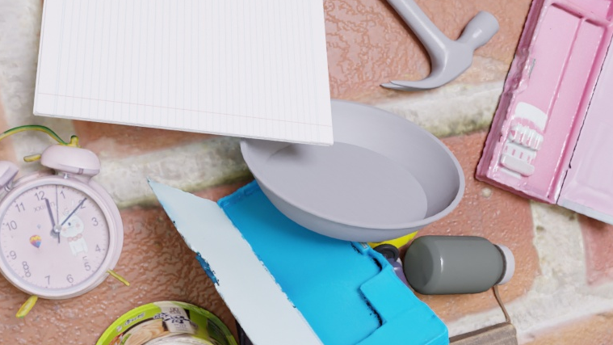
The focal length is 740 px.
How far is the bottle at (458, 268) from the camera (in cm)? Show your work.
Edge pixels: (402, 264), (515, 264)
Actual size ~ 11.4 cm
Size in the image = 515 - 402 = 113 px
Distance = focal length * actual size / size in the image = 740 * 11.4 / 113 = 74.7 cm
